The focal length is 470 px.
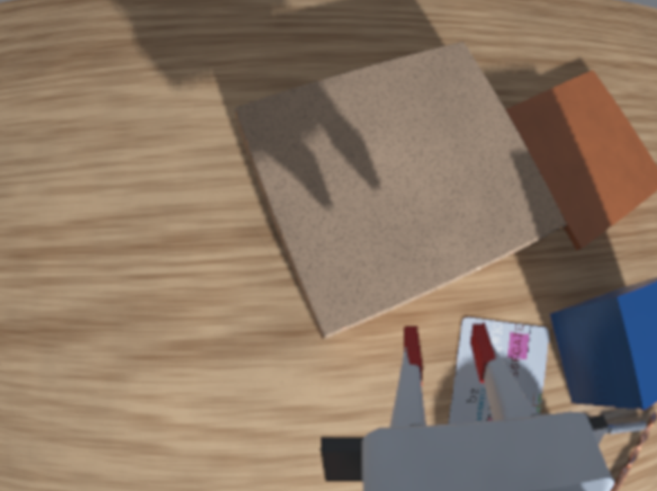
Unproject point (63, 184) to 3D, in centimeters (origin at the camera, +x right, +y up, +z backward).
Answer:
(-15.8, 3.3, -24.9)

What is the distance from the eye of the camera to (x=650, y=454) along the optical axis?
0.232 metres

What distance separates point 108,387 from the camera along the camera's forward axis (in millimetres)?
226

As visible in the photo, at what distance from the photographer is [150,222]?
24.8 cm

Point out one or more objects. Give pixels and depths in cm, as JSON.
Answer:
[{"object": "block", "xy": [638, 342], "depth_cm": 18.2}, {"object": "tile", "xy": [585, 155], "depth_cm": 27.0}, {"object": "box", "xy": [393, 182], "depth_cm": 23.2}]

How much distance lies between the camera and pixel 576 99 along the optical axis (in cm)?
28.0

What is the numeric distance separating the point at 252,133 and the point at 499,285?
0.518ft

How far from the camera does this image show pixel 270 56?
10.93 inches

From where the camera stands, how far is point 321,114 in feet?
0.780

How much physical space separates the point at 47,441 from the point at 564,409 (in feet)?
0.953

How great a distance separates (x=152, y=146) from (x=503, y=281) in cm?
21.7

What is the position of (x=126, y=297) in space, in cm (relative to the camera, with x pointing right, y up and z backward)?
(-10.9, -3.0, -23.8)

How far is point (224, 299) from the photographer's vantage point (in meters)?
0.242

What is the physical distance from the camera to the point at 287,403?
0.759 ft
